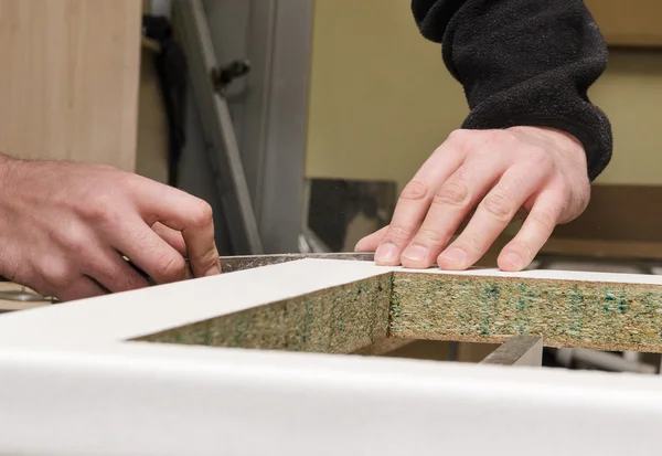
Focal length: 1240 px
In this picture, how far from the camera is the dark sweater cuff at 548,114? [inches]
Approximately 32.9 inches

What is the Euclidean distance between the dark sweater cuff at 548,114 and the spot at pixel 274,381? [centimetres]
Approximately 49.3 centimetres

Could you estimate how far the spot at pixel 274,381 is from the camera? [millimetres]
Approximately 388 millimetres

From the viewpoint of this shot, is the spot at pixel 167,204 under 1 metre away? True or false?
True

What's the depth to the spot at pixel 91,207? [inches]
Approximately 26.4 inches

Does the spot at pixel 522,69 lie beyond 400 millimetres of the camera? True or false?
True

